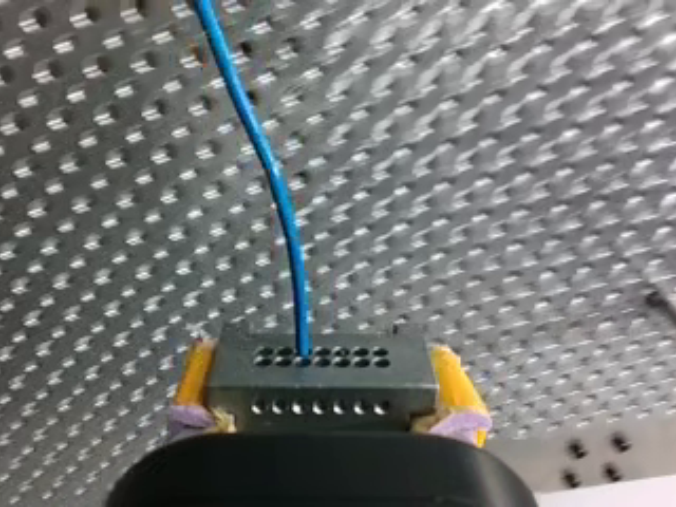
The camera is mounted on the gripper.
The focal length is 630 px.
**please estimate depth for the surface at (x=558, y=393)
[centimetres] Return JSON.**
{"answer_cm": 39.8}

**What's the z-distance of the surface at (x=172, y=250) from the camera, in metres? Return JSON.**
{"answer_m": 0.310}

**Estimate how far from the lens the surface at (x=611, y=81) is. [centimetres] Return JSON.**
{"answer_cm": 29.6}

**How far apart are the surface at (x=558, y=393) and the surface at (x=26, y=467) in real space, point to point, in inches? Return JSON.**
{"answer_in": 12.8}

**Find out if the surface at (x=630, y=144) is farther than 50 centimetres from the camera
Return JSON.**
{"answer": false}

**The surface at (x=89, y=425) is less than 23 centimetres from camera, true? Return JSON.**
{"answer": false}

